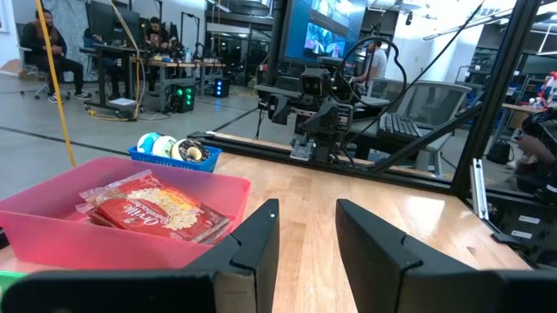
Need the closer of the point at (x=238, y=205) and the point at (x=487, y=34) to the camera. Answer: Should be the point at (x=238, y=205).
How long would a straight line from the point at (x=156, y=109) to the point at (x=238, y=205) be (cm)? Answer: Looks like 464.6 cm.
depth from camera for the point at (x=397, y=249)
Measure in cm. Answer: It's 6.7 cm away.
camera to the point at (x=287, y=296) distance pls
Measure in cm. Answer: 32.7 cm.
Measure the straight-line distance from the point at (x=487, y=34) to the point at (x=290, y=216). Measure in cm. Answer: 453.6 cm or so.
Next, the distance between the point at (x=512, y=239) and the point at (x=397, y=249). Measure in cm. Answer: Close to 62.2 cm.
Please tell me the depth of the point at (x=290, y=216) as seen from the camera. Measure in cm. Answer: Estimated at 50.0 cm.
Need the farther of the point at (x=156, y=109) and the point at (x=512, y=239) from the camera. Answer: the point at (x=156, y=109)
